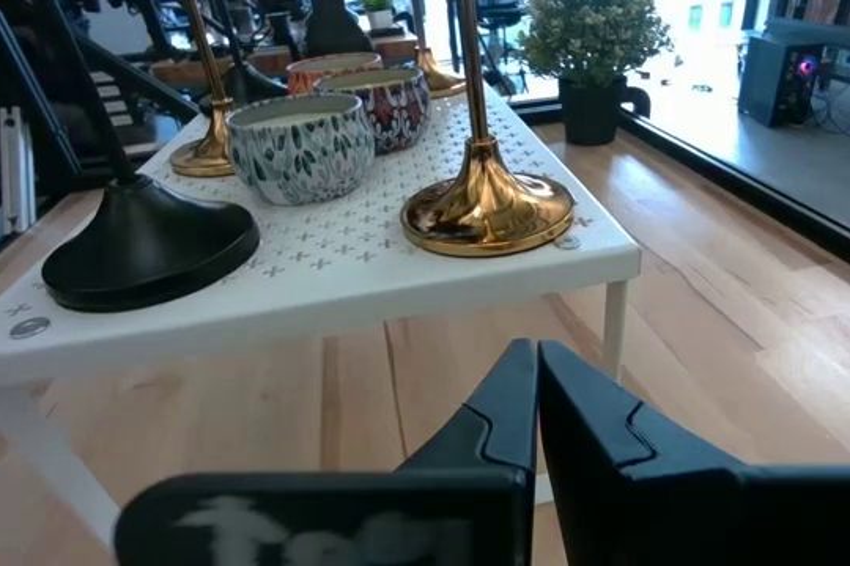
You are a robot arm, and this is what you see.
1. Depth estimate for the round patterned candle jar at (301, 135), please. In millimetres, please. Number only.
194
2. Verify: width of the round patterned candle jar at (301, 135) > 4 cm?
Yes.
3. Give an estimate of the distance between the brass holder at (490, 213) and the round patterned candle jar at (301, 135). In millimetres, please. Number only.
81
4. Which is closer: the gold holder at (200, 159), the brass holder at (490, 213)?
brass holder
